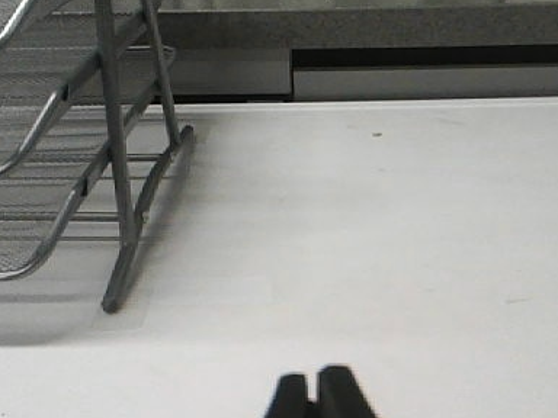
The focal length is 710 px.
Relative to the camera, the point at <15, 218> is deeper than the point at <304, 404> by 42.9cm.
The distance from the camera to the point at <382, 153> is 63.1cm.
The estimated depth of the point at <259, 391> from the camera is 37.5cm.
Of the point at <422, 325> and the point at <359, 32>, the more remote from the camera is the point at <359, 32>.
Seen from the camera, the point at <148, 309> lies at a depth of 44.3cm.
The real-world distance between the point at <304, 404> and the point at <259, 391> is approximately 28.6cm.
